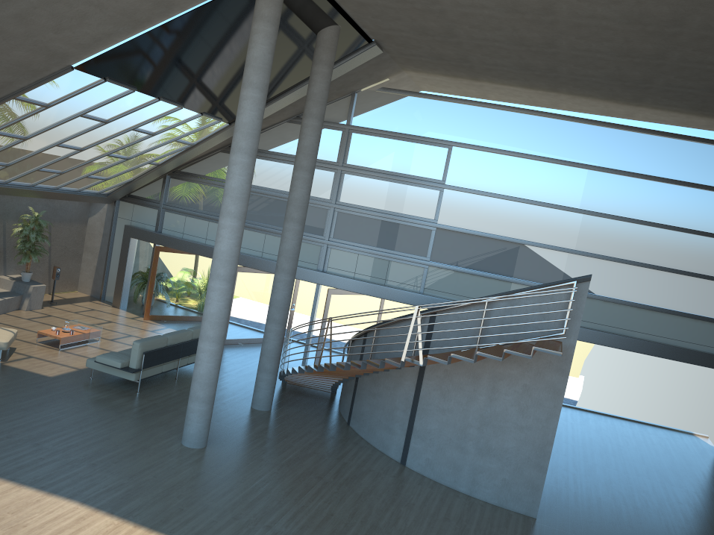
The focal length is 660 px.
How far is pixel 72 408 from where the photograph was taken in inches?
410

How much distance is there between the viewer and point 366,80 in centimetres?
1487

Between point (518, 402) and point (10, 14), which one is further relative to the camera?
point (518, 402)

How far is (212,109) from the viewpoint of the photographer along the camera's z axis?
13.7 m

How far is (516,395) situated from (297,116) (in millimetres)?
9103

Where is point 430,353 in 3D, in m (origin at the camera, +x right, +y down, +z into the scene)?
(1.17, 1.36, 10.46)

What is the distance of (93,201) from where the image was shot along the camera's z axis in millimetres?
17689

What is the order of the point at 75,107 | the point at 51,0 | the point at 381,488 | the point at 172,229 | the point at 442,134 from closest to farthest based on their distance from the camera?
the point at 51,0, the point at 381,488, the point at 75,107, the point at 442,134, the point at 172,229

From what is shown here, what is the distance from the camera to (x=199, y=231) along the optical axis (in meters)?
17.0

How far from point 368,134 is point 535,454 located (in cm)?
848

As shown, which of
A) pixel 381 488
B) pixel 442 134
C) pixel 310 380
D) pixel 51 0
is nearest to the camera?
pixel 51 0

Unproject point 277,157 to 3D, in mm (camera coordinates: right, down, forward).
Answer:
(-1937, -2679, 16054)

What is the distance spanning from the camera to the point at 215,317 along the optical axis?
9.60m

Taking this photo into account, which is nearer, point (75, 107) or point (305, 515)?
point (305, 515)

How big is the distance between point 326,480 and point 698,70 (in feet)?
28.5

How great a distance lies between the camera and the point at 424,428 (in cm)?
1046

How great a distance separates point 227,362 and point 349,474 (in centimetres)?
568

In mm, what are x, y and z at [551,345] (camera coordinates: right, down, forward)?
(2561, 1030, 8714)

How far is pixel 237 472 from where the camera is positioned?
9.26m

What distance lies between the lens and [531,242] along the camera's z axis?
48.1 feet

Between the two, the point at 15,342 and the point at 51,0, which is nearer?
the point at 51,0

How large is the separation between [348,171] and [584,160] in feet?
17.3

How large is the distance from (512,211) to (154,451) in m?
9.12
